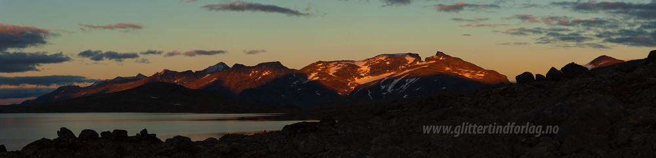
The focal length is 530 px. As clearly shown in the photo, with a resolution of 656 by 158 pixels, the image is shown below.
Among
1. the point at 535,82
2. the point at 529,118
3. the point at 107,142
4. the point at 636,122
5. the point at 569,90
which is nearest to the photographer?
the point at 636,122

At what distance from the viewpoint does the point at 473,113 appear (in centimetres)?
3338

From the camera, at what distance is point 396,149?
27062mm

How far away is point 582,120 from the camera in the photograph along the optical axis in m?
21.3

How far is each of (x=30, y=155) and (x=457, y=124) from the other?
34.1 m

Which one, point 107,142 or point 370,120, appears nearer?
point 370,120

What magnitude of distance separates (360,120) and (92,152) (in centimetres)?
2197

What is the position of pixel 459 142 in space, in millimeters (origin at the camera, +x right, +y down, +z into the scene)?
(5645, 2731, 22906)

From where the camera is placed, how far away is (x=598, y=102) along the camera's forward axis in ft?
74.3

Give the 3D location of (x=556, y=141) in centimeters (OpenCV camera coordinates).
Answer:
(893, 244, 2086)

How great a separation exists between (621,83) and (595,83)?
9.64 ft

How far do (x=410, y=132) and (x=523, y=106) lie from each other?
7381 mm

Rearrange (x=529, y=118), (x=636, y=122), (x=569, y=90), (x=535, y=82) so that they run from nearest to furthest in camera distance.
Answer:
(x=636, y=122) < (x=529, y=118) < (x=569, y=90) < (x=535, y=82)

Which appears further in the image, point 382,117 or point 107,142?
point 107,142

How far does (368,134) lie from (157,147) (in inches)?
655

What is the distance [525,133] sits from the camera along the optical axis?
77.7 ft

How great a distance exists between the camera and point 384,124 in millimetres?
37844

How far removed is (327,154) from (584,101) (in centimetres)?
1288

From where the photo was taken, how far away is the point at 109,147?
45.2 metres

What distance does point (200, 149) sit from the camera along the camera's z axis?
34.7m

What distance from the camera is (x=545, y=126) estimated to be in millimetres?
23234

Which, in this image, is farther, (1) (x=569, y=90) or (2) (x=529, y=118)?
(1) (x=569, y=90)

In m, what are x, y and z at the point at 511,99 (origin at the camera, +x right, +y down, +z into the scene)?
(12.28, 1.36, 35.75)
